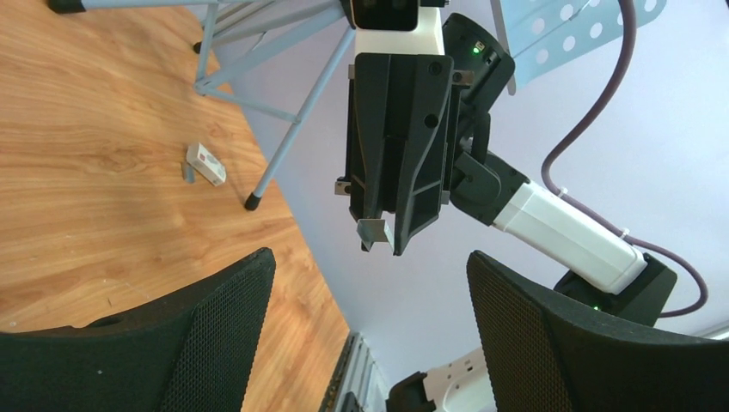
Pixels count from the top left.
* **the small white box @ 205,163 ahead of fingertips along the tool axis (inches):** 10.4
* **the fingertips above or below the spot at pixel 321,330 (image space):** above
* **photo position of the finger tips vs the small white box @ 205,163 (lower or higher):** lower
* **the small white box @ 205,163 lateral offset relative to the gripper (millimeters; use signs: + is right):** -218
